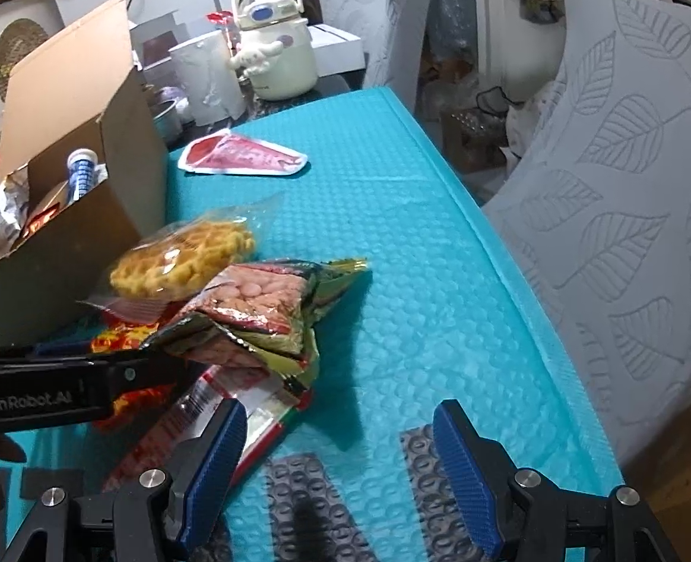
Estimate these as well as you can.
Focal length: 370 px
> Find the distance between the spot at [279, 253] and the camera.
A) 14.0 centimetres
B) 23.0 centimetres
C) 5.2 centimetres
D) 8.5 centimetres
B
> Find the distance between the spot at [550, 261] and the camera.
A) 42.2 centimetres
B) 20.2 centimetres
A
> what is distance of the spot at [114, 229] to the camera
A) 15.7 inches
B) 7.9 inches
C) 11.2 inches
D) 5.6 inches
B
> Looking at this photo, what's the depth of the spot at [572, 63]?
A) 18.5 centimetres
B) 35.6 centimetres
B
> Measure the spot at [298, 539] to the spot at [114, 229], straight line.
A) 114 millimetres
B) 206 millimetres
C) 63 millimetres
B
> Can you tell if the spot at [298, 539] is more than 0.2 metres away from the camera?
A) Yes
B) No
B
